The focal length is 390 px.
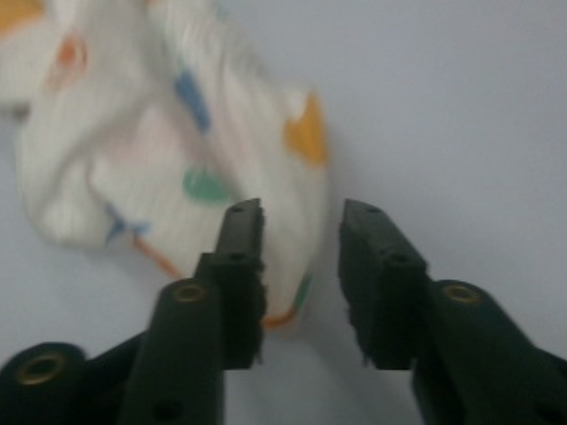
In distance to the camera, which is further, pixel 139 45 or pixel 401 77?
pixel 401 77

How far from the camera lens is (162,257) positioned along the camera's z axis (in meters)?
0.105

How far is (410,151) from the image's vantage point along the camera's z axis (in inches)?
6.44

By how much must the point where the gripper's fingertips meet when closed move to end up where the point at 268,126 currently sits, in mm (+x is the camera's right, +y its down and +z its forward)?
(-8, -35, 14)

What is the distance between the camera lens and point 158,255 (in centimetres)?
10.5

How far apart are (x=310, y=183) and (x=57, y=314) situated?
0.335ft

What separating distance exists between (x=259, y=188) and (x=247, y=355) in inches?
2.07

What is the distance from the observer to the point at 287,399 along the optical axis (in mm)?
125

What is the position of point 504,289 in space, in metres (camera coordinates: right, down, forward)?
(0.078, 0.027, 0.141)

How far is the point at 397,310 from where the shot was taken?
7.6cm

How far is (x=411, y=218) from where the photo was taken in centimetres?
15.1

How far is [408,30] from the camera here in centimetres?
19.1

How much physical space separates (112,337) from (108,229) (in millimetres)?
44

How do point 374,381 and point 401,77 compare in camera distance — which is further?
point 401,77

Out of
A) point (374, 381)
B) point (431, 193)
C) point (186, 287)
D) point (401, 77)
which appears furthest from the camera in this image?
point (401, 77)

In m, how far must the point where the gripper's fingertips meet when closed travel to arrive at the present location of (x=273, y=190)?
0.015

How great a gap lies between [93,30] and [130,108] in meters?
0.030

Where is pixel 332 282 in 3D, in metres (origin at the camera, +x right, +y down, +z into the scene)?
(0.017, 0.025, 0.140)

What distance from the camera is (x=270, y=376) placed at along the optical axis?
127 millimetres

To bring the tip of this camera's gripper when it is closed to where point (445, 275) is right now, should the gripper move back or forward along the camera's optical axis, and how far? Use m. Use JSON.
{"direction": "forward", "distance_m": 0.030}

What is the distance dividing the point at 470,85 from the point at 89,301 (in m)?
0.184

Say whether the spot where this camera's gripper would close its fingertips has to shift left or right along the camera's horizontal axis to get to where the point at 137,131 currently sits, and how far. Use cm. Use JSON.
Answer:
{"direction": "left", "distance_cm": 4.6}

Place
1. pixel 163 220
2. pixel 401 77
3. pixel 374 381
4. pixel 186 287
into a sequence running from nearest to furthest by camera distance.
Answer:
pixel 186 287 < pixel 163 220 < pixel 374 381 < pixel 401 77

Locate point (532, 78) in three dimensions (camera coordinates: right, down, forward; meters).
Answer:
(0.113, -0.061, 0.181)

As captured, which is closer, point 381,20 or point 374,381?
point 374,381

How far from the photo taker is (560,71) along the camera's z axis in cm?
18.3

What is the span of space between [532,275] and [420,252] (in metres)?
0.040
